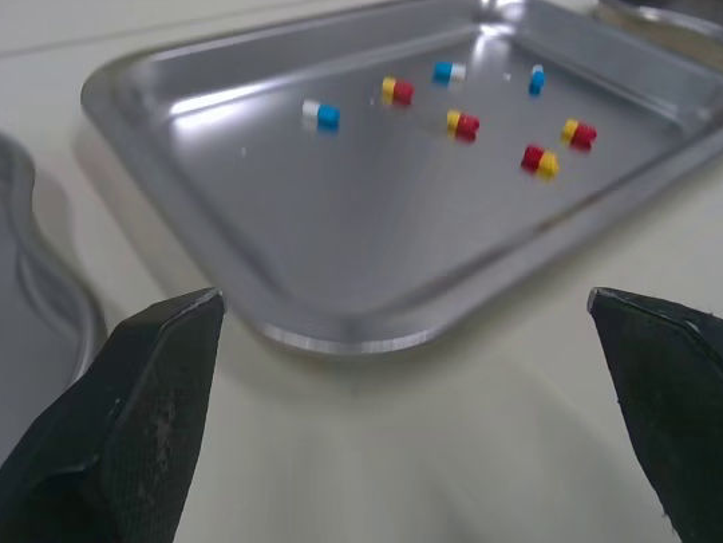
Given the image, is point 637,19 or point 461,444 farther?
point 637,19

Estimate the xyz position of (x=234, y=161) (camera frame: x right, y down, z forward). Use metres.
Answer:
(-0.055, -0.048, 0.228)

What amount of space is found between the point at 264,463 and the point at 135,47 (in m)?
0.25

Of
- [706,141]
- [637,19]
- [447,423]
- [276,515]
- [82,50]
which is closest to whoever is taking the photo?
[276,515]

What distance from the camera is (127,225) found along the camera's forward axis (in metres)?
0.18

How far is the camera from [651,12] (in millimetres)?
419

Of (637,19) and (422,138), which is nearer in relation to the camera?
(422,138)

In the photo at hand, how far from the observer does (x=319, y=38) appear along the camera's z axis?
29.1 cm

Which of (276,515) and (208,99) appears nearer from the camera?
(276,515)

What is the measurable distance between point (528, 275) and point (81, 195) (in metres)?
0.16

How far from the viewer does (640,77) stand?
31.4 centimetres

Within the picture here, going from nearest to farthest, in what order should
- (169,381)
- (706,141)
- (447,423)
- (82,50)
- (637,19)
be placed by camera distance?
(169,381) < (447,423) < (706,141) < (82,50) < (637,19)

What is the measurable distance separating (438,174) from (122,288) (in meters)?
0.14

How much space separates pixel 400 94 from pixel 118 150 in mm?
155

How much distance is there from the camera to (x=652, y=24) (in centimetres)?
35.7

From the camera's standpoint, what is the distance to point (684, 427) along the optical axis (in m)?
0.07

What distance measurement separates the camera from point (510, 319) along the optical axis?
176 millimetres

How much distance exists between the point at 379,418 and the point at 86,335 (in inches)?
3.11

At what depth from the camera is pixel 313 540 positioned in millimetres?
124

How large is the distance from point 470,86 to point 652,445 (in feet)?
0.85

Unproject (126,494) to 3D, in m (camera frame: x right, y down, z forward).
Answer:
(-0.027, 0.026, 0.062)

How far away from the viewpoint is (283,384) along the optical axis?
15.0cm

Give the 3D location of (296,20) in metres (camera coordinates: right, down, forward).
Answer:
(-0.035, -0.138, 0.283)
